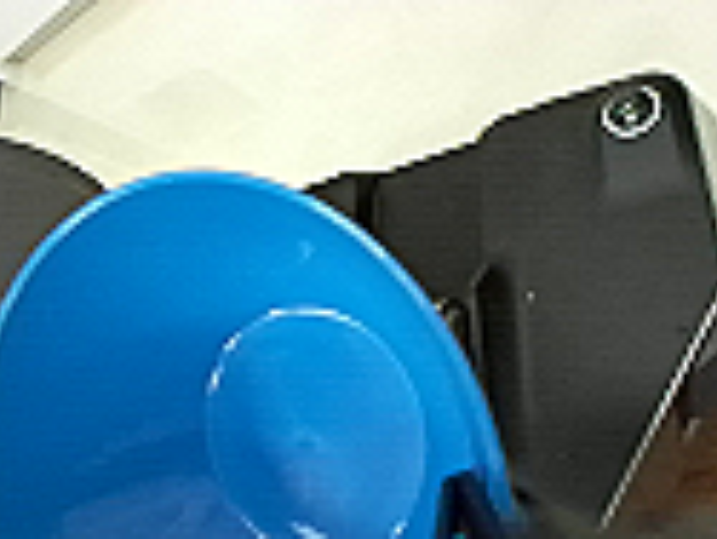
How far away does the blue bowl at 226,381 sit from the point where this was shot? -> roughly 20.7 cm
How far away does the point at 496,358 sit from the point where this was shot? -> roughly 51.4 cm
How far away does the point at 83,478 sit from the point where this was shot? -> roughly 18.8 cm
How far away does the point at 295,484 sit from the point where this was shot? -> roughly 19.4 cm
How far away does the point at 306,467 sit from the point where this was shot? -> roughly 19.1 cm
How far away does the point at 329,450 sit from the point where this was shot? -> roughly 18.6 cm
